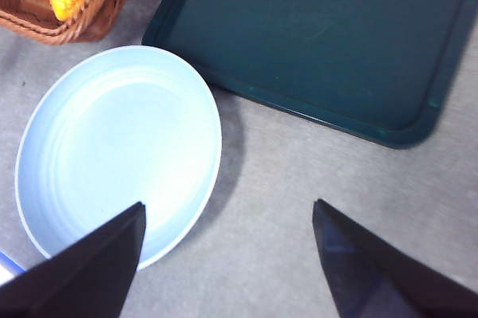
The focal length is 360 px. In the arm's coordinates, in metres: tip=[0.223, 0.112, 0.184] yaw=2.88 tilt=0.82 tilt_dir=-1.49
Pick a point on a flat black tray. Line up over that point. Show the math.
Flat black tray: pixel (318, 31)
Spot straight below the gripper: (302, 244)
Gap right in the picture ≈ 0.027 m
Gap up in the picture ≈ 0.172 m
Picture right, in the arm's axes = (cos(yaw), sin(yaw)) = (cos(2.88), sin(2.88)) = (-0.966, 0.259)
Picture up, in the arm's axes = (-sin(yaw), cos(yaw)) = (-0.259, -0.966)
Move = gap right × picture right + gap up × picture up = 0.027 × (-0.966, 0.259) + 0.172 × (-0.259, -0.966) = (-0.071, -0.159) m
Goal = tip + move = (0.223, 0.112) + (-0.071, -0.159) = (0.152, -0.047) m
Length of the move = √((-0.071)² + (-0.159)²) = 0.174 m
Lined up to begin with (within 0.02 m)? 0.174 ≥ 0.02, so no
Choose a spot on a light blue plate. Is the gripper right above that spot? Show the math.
Light blue plate: pixel (120, 146)
Spot straight below the gripper: (302, 244)
Gap right in the picture ≈ -0.159 m
Gap up in the picture ≈ 0.088 m
Picture right, in the arm's axes = (cos(yaw), sin(yaw)) = (cos(2.88), sin(2.88)) = (-0.966, 0.259)
Picture up, in the arm's axes = (-sin(yaw), cos(yaw)) = (-0.259, -0.966)
Move = gap right × picture right + gap up × picture up = -0.159 × (-0.966, 0.259) + 0.088 × (-0.259, -0.966) = (0.131, -0.126) m
Goal = tip + move = (0.223, 0.112) + (0.131, -0.126) = (0.354, -0.014) m
Length of the move = √(0.131² + (-0.126)²) = 0.182 m
Lined up (within 0.02 m)? 0.182 ≥ 0.02, so no
